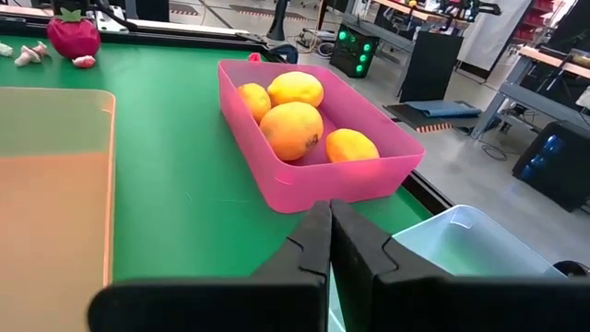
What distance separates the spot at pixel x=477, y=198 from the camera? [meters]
2.003 m
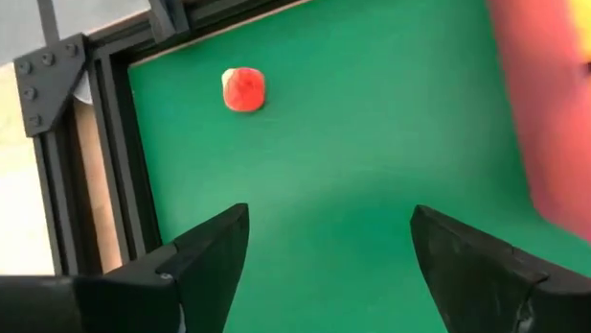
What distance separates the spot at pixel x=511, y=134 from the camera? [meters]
0.177 m
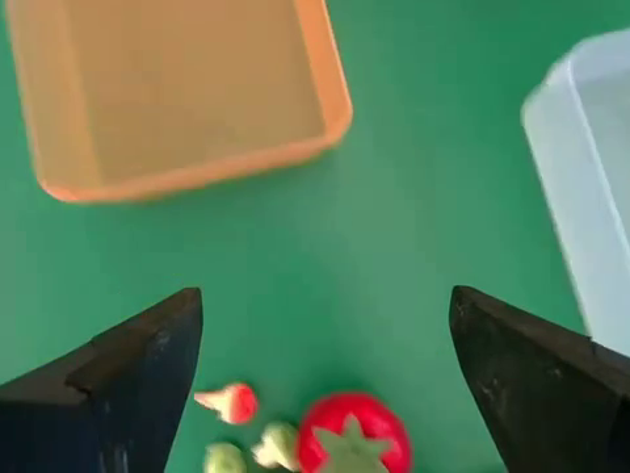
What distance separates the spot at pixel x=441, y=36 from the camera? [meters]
0.320 m
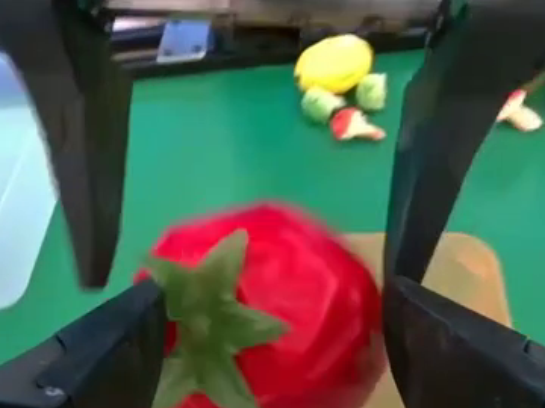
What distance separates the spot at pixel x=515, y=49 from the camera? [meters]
0.112 m
